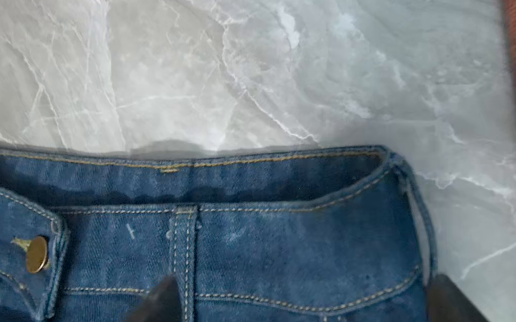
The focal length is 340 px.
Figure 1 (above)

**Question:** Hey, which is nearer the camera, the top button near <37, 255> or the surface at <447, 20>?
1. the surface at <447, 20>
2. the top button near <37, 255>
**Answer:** 1

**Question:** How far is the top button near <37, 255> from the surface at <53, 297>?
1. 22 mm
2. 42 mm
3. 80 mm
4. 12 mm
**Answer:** 1

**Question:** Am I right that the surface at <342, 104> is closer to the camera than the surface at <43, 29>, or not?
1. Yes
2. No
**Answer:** 1

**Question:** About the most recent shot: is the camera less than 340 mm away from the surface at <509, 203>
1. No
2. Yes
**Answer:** 2

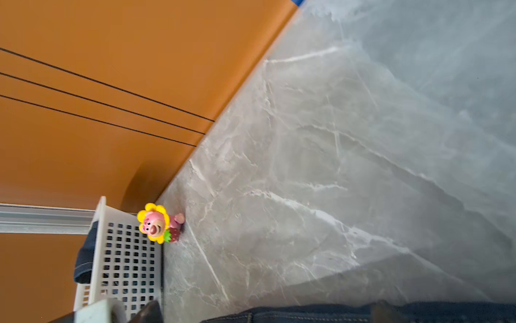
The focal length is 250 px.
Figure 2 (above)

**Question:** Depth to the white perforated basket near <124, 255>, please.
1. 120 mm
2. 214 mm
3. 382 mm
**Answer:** 3

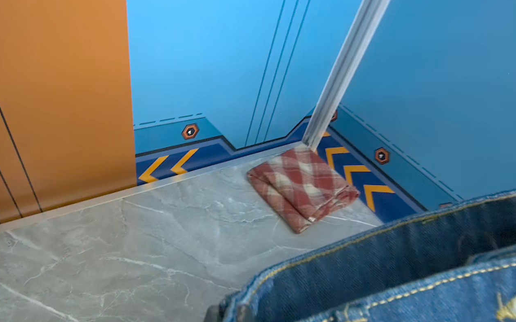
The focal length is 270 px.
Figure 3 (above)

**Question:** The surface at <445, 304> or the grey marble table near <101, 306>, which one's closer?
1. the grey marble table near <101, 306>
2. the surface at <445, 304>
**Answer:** 2

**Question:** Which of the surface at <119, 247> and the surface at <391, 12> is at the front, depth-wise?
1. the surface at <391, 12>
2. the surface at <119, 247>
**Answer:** 2

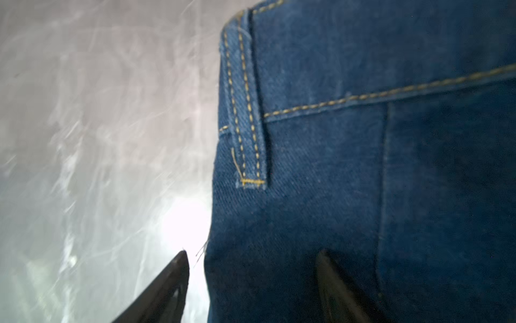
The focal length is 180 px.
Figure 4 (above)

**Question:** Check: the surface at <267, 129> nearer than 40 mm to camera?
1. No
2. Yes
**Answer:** 1

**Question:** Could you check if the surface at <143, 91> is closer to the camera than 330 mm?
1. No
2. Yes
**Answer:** 2

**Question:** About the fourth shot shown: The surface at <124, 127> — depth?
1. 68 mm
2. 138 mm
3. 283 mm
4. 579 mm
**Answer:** 2

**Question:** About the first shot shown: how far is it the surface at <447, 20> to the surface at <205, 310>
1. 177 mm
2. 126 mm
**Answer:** 1

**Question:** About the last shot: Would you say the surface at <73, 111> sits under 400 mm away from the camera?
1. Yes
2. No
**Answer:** 1

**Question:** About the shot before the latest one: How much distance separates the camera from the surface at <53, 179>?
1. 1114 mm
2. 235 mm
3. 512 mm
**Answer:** 3

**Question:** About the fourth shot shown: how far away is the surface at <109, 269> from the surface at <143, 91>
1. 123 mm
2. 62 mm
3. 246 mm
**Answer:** 1

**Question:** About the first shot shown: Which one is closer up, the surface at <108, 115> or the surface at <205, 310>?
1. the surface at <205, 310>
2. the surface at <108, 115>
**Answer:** 1

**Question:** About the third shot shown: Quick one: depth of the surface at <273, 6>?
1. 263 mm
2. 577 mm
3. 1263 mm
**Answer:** 2

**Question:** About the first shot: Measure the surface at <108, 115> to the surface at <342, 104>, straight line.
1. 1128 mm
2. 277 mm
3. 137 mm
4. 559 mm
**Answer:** 3

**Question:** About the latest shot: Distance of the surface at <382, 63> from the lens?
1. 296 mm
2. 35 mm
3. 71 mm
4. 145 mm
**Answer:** 3

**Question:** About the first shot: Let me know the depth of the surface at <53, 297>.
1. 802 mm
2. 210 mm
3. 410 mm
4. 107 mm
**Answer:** 2

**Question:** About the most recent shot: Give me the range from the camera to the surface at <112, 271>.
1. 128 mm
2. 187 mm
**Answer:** 1

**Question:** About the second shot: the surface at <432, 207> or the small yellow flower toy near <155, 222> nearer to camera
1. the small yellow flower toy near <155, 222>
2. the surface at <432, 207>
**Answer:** 2

